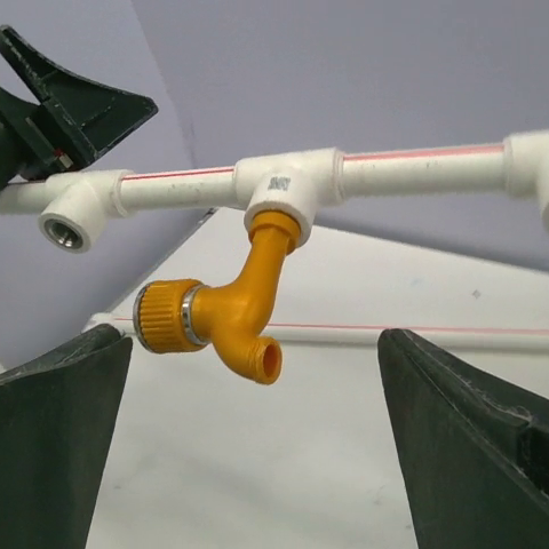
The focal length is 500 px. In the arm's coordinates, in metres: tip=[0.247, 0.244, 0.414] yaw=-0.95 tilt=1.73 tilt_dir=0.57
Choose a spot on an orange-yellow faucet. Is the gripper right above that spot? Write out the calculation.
Orange-yellow faucet: pixel (191, 315)
Where the gripper would land: below the picture
Error right in the picture ≈ -0.043 m
Error up in the picture ≈ 0.063 m
Picture right, in the arm's axes = (cos(yaw), sin(yaw)) = (cos(-0.95), sin(-0.95)) = (0.582, -0.813)
Picture up, in the arm's axes = (-sin(yaw), cos(yaw)) = (0.813, 0.582)
Move = error right × picture right + error up × picture up = -0.043 × (0.582, -0.813) + 0.063 × (0.813, 0.582) = (0.026, 0.072) m
New position = tip + move = (0.247, 0.244) + (0.026, 0.072) = (0.273, 0.316) m
Length of the move = √(0.026² + 0.072²) = 0.077 m
Lined up (within 0.02 m)? 0.077 ≥ 0.02, so no
